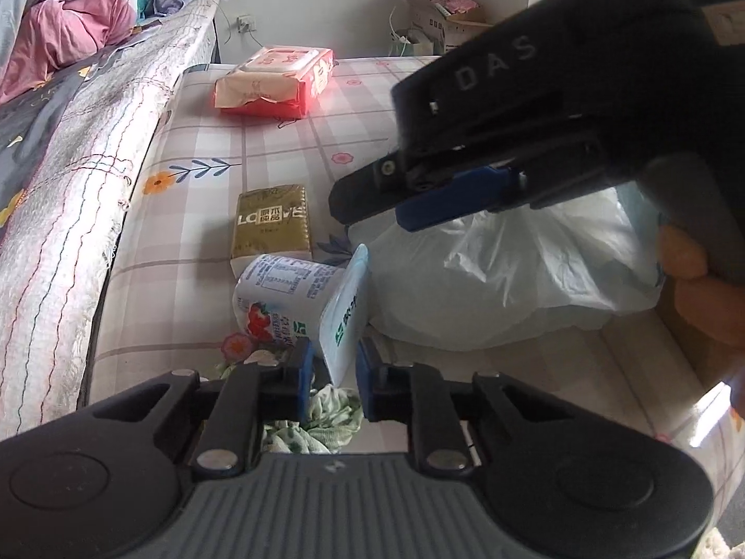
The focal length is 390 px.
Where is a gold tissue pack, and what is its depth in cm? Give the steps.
Position in the image: (272, 228)
Opposite edges: (232, 235), (309, 225)
Span in the image = √((309 - 232)² + (235 - 225)²) = 78 px
Real span ≈ 5.4 cm
Depth = focal length · real span / span in the image = 390 · 5.4 / 78 = 27.0 cm
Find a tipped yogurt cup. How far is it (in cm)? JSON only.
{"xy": [288, 301], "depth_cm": 19.3}
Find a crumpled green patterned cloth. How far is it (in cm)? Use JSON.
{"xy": [330, 414], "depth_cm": 17.7}
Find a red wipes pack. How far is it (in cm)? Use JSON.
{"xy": [278, 82], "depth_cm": 41.3}
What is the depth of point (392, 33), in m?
1.646
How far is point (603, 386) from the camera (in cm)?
19.6
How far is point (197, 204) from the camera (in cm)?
32.1
